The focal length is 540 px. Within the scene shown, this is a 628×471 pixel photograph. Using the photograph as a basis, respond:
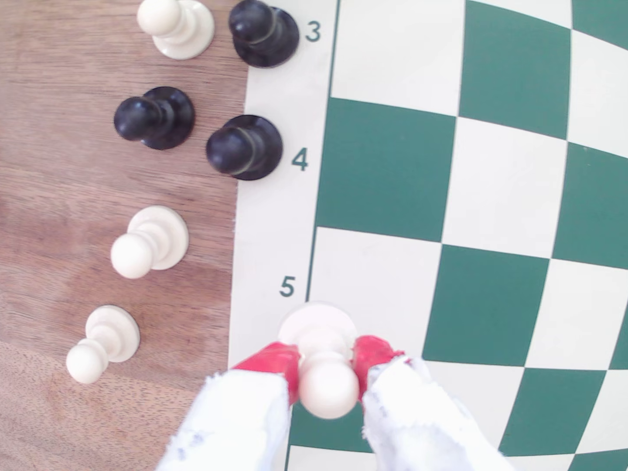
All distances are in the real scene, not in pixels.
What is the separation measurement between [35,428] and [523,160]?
0.20 meters

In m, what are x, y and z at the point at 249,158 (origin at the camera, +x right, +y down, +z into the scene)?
(-0.015, -0.018, 0.123)

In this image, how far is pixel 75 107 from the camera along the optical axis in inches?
5.80

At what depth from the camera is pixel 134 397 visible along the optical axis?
6.49 inches

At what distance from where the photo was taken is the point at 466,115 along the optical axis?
0.14 meters

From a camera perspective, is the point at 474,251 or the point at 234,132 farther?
the point at 474,251

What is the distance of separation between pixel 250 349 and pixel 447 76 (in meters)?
0.10

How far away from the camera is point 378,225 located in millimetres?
151

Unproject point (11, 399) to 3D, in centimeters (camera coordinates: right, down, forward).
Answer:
(-11.6, 6.3, 16.7)

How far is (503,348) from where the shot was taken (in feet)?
0.52

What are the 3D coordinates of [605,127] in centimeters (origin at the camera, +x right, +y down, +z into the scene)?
(9.3, -3.5, 14.4)

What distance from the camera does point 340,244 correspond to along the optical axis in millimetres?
153

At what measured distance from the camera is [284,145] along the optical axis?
5.81 inches

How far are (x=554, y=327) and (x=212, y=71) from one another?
132 mm

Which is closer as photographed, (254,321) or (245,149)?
(245,149)

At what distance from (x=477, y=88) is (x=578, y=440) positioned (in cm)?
13.3

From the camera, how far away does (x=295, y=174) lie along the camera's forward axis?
14.9 centimetres

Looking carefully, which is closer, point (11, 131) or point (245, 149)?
point (245, 149)

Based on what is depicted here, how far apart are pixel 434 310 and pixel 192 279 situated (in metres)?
0.07

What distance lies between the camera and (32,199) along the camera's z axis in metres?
0.15

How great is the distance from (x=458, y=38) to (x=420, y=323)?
0.280 ft
